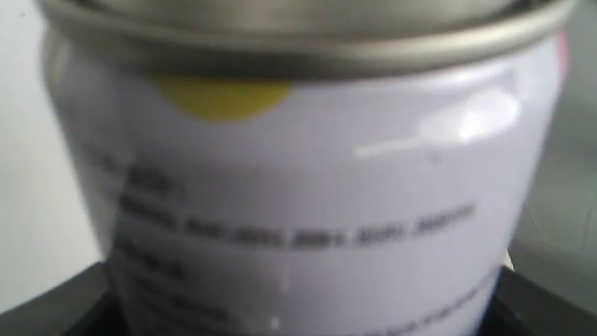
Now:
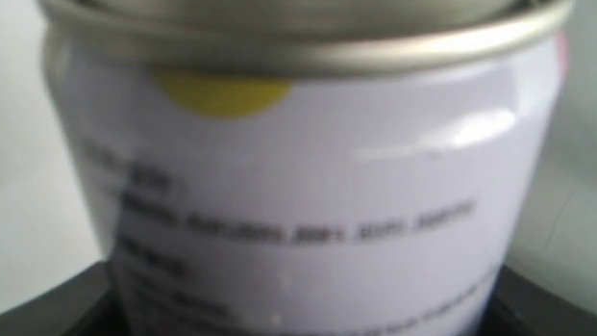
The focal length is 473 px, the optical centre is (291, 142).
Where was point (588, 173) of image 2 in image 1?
out of view
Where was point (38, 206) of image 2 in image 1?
[60, 263]
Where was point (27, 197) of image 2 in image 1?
[50, 257]
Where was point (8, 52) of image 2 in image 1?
[22, 141]
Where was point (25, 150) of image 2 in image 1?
[44, 218]
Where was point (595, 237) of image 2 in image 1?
out of view
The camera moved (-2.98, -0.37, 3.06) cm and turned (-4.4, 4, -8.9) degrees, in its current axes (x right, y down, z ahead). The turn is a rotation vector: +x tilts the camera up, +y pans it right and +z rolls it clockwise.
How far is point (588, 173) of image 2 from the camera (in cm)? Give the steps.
Same point in image 1: out of view, so can't triangulate
Depth by eye ≈ 68.3 cm
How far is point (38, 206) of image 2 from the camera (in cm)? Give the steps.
Same point in image 1: (60, 263)
Lens distortion: small
Without the rotation = (60, 263) rotated by (4.4, -4, 8.9) degrees = (8, 189)
Parallax in x = 8 − 38 = -30 px
Pixels from centre = 8 − 291 = -283 px
Depth = (focal length × move right − pixels from centre × move ahead) ÷ parallax = (473 × (-2.98) − (-283) × 3.06) ÷ (-30) = (-1409.54 − (-865.98)) ÷ (-30) = -543.56 ÷ (-30) = 18.1 cm
